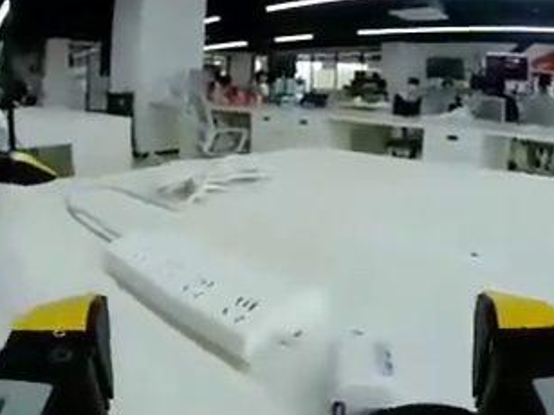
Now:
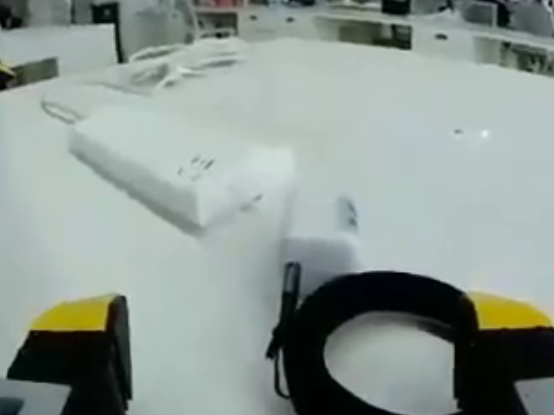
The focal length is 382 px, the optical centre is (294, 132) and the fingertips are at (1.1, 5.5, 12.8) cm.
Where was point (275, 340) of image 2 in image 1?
out of view
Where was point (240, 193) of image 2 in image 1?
[282, 331]
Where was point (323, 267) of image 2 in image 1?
[366, 405]
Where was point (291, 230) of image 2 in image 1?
[336, 377]
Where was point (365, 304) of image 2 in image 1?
out of view
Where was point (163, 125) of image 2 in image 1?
[199, 253]
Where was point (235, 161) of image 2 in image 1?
[276, 304]
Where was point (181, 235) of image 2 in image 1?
[226, 368]
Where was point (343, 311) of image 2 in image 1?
out of view
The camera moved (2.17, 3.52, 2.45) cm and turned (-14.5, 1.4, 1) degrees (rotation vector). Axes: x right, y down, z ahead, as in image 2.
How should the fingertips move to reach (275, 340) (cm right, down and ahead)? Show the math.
In image 1: out of view, so can't triangulate
Estimated depth ≈ 12.2 cm
Right of the camera ≈ -0.7 cm
Down from the camera ≈ 7.5 cm
Offset = (right, down, depth) - fingertips = (-0.7, 7.5, 12.2) - (1.1, 5.5, 12.8) = (-1.8, 2.0, -0.6) cm
Would the fingertips close on that exact spot? no
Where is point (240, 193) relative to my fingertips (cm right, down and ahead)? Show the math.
In image 1: (282, 331)
Lens distortion: noticeable, but triangulation still works here
With the camera's turn undone = (282, 331) rotated by (14.5, -1.4, -1) degrees = (276, 221)
Disparity in x = 276 - 240 = 36 px
Pixels from centre = 276 - 294 = -18 px
Depth = (focal length * move right - pixels from centre * move ahead) / disparity = (382 * 2.17 - (-18) * 2.45) / 36 = (828.94 - (-44.1)) / 36 = 873.04 / 36 = 24.3 cm
Right of the camera = (x - centre x) * depth / focal length = (240 - 294) * 24.3 / 382 = -3.4 cm
Down from the camera = (y - centre y) * depth / focal length = (193 - 132) * 24.3 / 382 = 3.9 cm
Offset = (right, down, depth) - fingertips = (-3.4, 3.9, 24.3) - (1.1, 5.5, 12.8) = (-4.5, -1.6, 11.5) cm
Would the fingertips close on that exact spot? no
